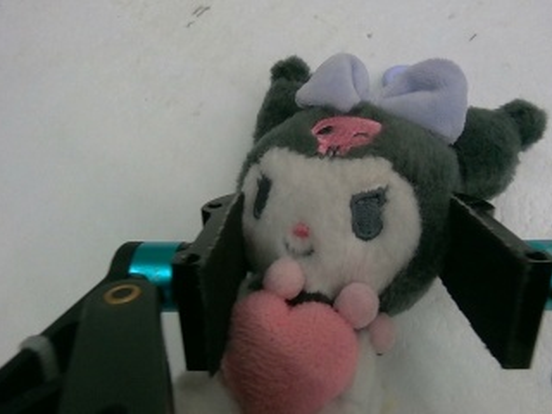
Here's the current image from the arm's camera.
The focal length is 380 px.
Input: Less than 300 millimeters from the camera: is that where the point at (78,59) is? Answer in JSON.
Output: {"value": true}
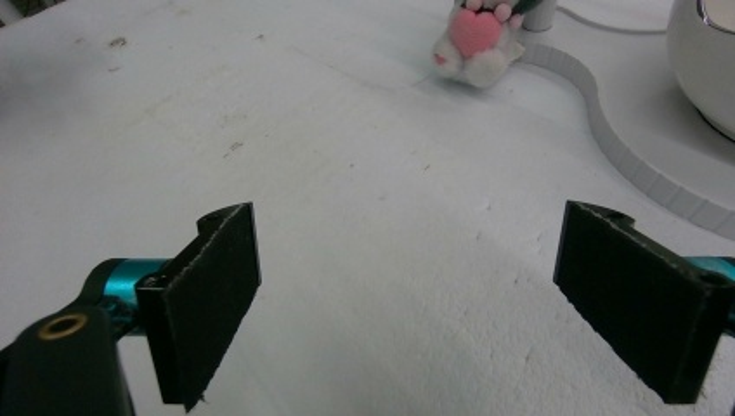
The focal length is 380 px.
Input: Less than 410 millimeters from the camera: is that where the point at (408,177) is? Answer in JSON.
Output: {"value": true}
